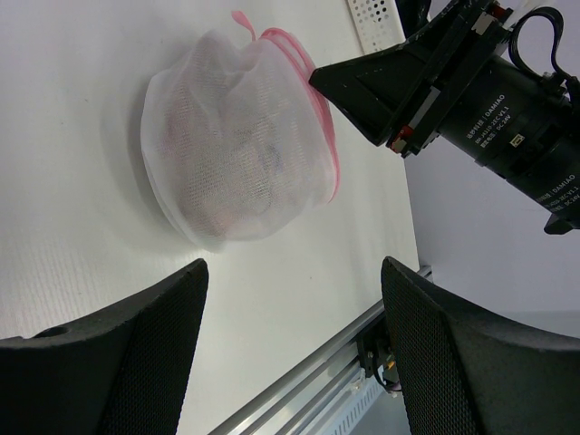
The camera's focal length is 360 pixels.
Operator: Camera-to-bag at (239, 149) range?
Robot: 26.2 centimetres, roughly.
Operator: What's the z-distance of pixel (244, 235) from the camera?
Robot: Looks like 30.1 centimetres.
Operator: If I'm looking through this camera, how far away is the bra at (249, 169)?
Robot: The camera is 26.4 centimetres from the bra at (249, 169).
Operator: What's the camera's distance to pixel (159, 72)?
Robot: It's roughly 30.9 centimetres from the lens.
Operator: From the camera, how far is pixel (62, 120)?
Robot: I'd say 24.6 centimetres.
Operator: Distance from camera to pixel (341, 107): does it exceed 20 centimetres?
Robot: Yes.
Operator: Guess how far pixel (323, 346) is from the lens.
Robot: Depth: 47.6 centimetres.
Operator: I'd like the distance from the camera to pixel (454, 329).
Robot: I'd say 7.9 centimetres.
